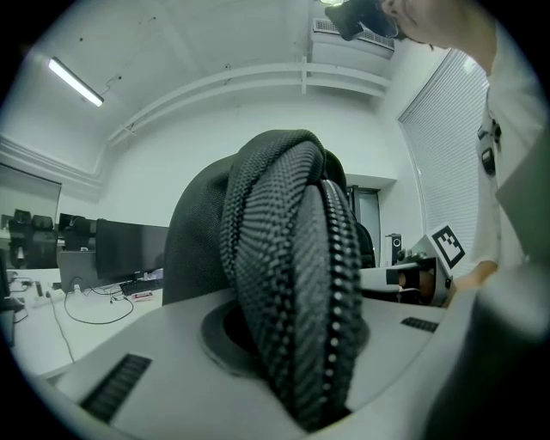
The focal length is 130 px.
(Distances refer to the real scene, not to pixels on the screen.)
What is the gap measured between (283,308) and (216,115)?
210.5 centimetres

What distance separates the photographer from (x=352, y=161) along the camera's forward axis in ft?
3.66

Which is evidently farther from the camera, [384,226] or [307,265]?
[384,226]

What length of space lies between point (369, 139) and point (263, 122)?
4.019ft

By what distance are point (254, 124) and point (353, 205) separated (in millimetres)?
1425

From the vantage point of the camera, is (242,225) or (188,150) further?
(188,150)

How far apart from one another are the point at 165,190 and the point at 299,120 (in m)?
1.77

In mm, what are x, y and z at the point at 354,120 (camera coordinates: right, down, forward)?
(930, -1179, 1188)

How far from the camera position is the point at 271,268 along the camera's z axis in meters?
0.06

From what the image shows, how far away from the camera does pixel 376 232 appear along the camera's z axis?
4.316ft

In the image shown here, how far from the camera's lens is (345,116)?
120.4 cm

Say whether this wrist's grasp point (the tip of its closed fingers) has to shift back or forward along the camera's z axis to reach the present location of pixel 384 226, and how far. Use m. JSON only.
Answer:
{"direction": "forward", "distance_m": 1.126}

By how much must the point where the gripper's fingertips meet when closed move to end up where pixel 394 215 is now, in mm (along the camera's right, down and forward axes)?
(1236, -96, 988)

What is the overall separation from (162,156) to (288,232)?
7.380 feet

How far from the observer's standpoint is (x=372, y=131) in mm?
1151

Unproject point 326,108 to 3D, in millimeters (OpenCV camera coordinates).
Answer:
(615, -1351, 1238)

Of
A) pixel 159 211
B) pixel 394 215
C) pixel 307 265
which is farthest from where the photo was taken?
pixel 159 211

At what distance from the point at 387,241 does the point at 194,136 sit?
226.9cm

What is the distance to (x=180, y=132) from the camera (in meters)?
1.40

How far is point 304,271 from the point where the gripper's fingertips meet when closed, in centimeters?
5.9

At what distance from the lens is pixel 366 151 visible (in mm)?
1120

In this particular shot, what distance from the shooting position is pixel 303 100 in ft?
4.20

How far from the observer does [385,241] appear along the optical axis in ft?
2.35

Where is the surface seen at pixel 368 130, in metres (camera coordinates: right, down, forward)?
(1.078, -1.051, 1.157)

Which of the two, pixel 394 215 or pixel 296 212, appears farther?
pixel 394 215

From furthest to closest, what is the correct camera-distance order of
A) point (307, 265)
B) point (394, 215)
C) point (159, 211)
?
1. point (159, 211)
2. point (394, 215)
3. point (307, 265)

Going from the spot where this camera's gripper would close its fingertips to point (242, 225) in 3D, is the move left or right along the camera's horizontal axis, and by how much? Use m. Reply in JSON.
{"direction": "left", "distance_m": 0.029}
